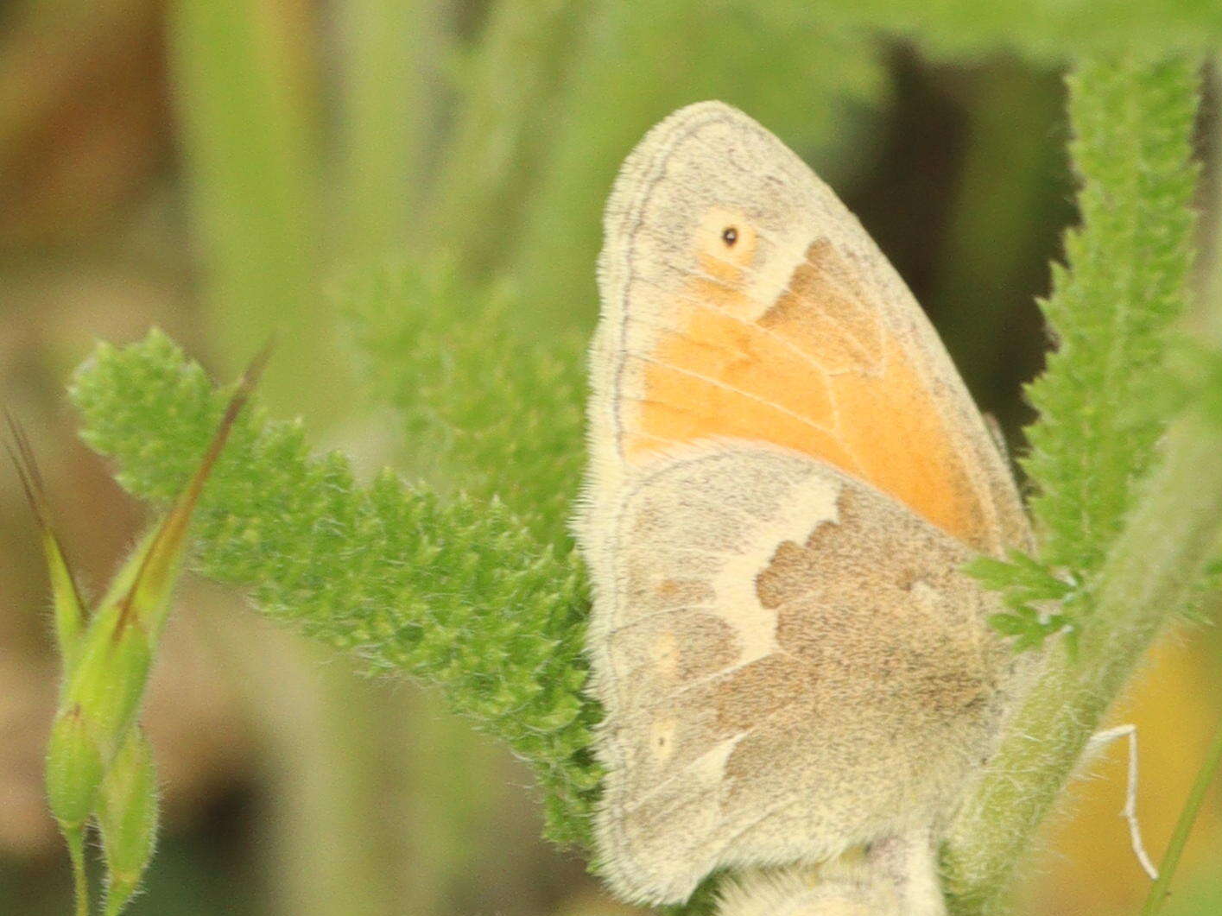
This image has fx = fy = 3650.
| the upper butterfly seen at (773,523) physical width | 11 mm |
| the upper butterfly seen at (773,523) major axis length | 20 mm |
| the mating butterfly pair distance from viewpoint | 95 mm |
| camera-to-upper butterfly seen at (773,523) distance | 97 mm |
